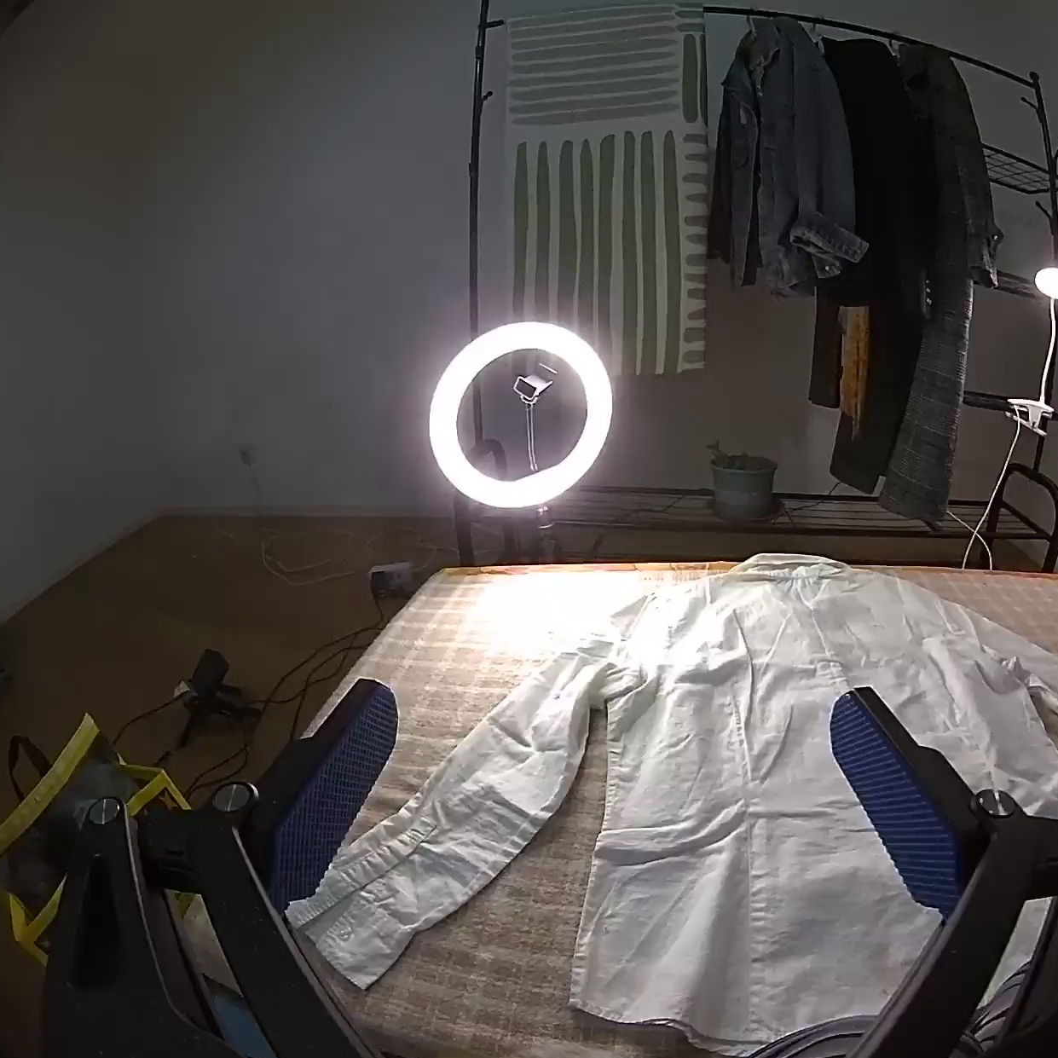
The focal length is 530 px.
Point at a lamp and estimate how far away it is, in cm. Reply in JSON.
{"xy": [538, 487], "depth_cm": 72.8}
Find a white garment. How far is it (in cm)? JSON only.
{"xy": [746, 906], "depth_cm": 27.5}
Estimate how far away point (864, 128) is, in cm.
63.3
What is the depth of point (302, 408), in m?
1.731
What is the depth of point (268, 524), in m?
1.812
